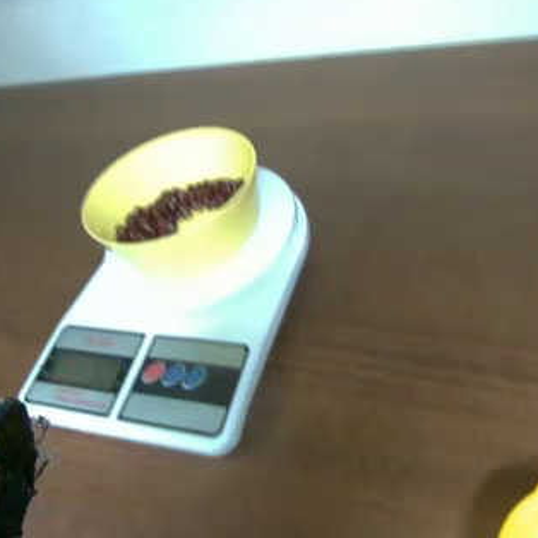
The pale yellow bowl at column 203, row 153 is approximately 119 mm in width.
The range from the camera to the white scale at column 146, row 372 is 335 mm.
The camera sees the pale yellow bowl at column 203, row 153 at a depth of 411 mm.
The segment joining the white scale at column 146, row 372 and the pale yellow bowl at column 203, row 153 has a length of 163 mm.
